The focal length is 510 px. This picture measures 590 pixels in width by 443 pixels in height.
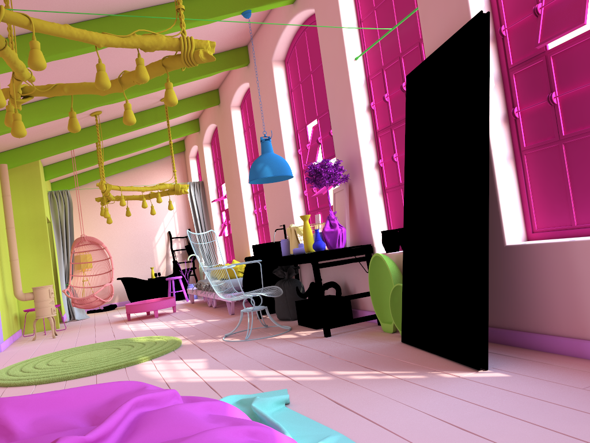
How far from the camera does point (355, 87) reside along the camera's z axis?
5260 millimetres

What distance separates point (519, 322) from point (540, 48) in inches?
71.9

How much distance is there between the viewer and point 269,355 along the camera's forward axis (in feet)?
14.5

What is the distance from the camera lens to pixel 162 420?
1.68 m

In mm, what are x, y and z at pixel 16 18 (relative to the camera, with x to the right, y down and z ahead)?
(-1631, -1224, 2992)

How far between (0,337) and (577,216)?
741 centimetres

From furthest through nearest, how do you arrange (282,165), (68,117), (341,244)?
(68,117)
(282,165)
(341,244)

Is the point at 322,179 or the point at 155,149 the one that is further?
the point at 155,149

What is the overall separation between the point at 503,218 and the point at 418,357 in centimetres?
113

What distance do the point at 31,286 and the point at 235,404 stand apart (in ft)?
25.1

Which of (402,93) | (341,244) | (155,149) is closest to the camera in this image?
(402,93)

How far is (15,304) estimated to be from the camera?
29.5 feet

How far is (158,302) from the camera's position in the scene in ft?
29.1

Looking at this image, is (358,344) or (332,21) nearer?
(358,344)

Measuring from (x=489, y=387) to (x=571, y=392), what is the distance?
396 millimetres

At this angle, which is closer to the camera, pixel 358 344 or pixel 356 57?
pixel 358 344

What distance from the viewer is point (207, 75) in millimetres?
7804

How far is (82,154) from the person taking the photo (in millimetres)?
10789

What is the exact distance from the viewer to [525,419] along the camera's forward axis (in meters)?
2.26

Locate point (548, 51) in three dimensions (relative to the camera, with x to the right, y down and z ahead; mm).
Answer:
(1628, -1129, 3285)

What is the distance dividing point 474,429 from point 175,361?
10.3ft

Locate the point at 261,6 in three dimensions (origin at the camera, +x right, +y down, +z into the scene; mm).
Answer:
(-388, -2582, 5982)

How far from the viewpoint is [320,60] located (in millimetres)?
6265
